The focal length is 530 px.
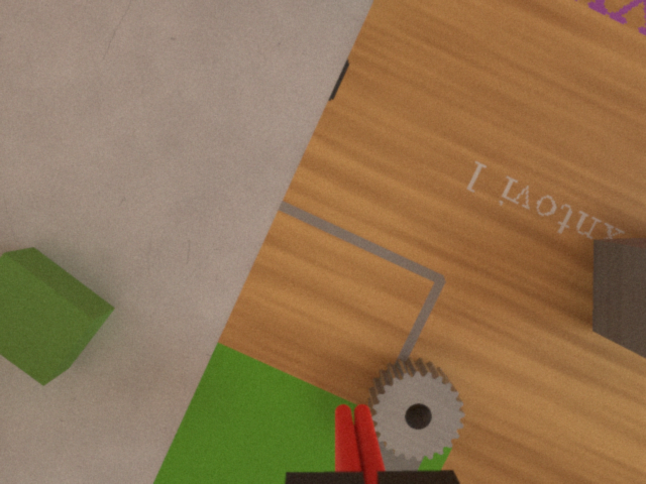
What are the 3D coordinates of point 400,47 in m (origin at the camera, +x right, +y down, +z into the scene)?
(0.025, -0.062, 0.169)

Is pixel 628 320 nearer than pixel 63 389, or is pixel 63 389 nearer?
pixel 628 320

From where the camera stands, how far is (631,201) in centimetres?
17.4

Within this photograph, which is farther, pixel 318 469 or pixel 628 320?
pixel 318 469

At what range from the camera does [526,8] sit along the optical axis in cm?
16.8

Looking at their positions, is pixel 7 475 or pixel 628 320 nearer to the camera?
pixel 628 320

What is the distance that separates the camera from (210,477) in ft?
0.599

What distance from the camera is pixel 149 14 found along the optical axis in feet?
0.551

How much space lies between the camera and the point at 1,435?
0.594ft

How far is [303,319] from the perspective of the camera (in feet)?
0.582

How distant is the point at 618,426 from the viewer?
0.181 m

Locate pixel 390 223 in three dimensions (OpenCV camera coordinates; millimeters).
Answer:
(22, -6, 174)

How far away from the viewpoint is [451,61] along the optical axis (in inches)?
6.67

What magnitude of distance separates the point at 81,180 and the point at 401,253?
108 millimetres

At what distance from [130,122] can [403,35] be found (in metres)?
0.092

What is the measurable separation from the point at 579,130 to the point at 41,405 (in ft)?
0.664

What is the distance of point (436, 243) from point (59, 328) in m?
0.122
